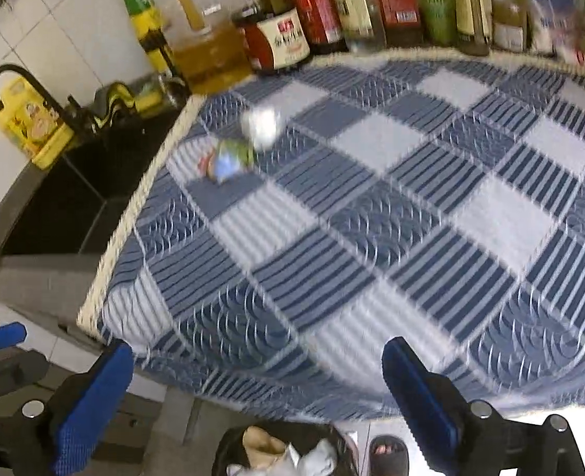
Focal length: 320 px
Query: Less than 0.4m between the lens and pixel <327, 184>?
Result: Yes
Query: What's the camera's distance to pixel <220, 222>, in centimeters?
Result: Approximately 29.6cm
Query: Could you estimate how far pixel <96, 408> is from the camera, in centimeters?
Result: Approximately 7.2cm
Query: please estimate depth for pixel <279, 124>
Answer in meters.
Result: Approximately 0.325m
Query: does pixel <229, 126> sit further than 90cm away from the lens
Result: No
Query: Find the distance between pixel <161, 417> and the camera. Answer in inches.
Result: Approximately 39.8in
